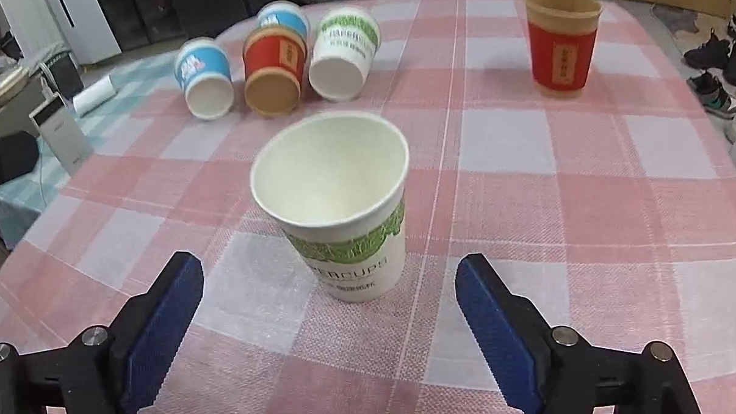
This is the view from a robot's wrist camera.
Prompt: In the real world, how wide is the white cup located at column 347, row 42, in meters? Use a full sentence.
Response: A gripper closing on the white cup located at column 347, row 42 needs an opening of about 0.06 m.

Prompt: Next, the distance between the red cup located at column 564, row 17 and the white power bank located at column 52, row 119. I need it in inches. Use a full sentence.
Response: In the real scene, the red cup located at column 564, row 17 and the white power bank located at column 52, row 119 are separated by 29 in, point to point.

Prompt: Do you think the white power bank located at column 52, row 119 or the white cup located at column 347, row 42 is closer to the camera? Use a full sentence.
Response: Between the white power bank located at column 52, row 119 and the white cup located at column 347, row 42, the one closer to the camera is the white cup.

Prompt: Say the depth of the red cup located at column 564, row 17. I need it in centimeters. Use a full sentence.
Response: The estimated depth of the red cup located at column 564, row 17 from the camera is 23 cm.

